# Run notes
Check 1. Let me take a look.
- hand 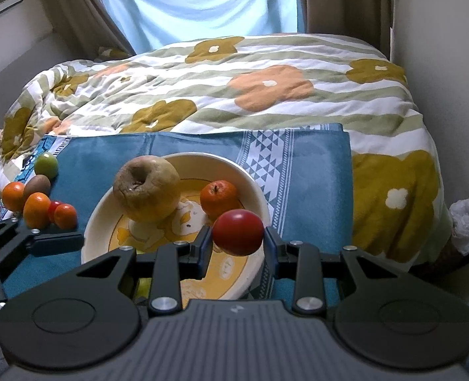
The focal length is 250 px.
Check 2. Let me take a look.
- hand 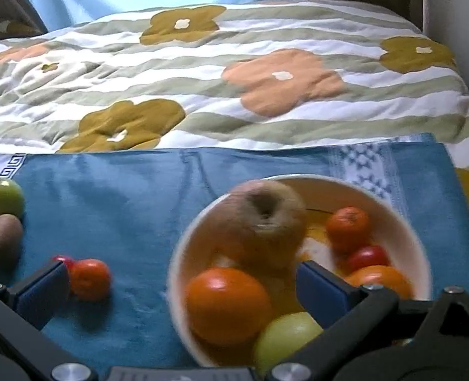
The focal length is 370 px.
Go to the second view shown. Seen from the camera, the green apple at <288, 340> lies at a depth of 9 inches.
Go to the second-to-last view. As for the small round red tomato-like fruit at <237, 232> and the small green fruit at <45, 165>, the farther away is the small green fruit.
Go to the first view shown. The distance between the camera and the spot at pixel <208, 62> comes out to 38 inches.
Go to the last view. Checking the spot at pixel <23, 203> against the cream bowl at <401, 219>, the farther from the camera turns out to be the spot at pixel <23, 203>.
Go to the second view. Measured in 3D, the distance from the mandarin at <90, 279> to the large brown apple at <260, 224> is 6 inches.
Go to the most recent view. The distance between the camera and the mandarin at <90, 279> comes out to 11 inches.
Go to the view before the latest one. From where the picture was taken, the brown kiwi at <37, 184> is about 13 inches away.
